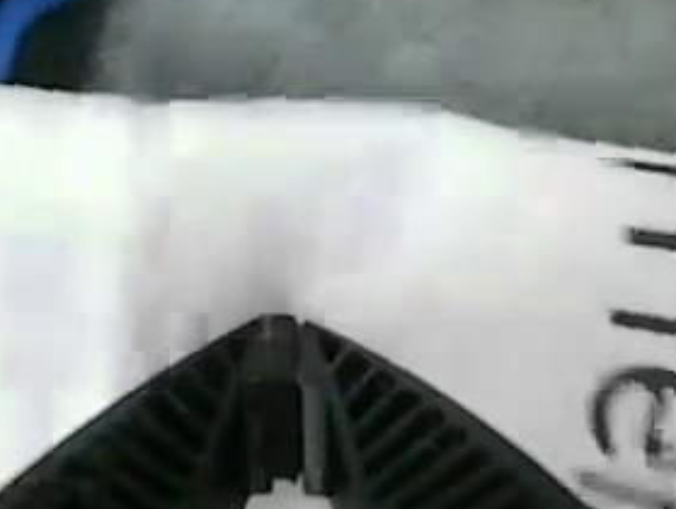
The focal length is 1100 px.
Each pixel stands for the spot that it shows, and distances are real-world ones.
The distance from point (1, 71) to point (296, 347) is 0.041m.
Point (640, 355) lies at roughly 0.127m from the camera.
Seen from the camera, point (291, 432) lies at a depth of 0.115m.
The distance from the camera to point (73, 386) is 0.121m.
